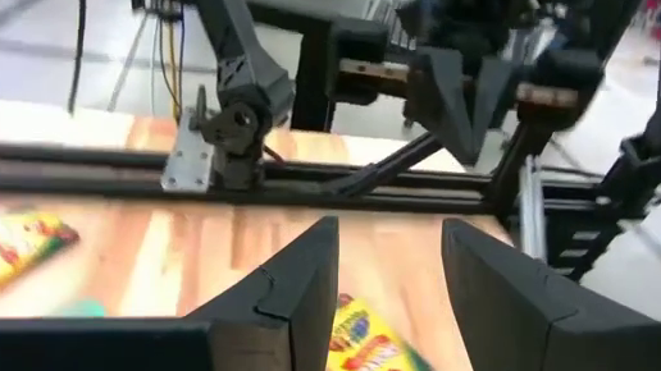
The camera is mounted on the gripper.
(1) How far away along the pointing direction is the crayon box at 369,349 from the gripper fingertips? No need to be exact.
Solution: Moving straight along its axis, the tool tip reaches the level of the crayon box at 369,349 after 203 mm.
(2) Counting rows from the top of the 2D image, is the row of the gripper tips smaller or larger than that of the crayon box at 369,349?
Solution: The row number is smaller for the gripper tips.
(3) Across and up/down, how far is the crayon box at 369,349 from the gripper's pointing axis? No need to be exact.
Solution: The in-plane displacement from the gripper axis to the crayon box at 369,349 amounts to 4 mm to the right and 239 mm down.
